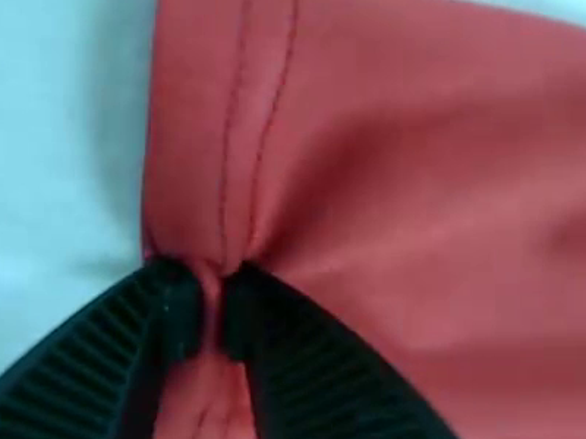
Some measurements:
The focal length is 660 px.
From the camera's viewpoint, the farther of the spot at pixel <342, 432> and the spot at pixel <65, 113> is the spot at pixel <65, 113>.
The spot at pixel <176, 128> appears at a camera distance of 117 mm.
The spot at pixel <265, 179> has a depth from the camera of 123 mm.
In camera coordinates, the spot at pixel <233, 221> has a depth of 126 mm.
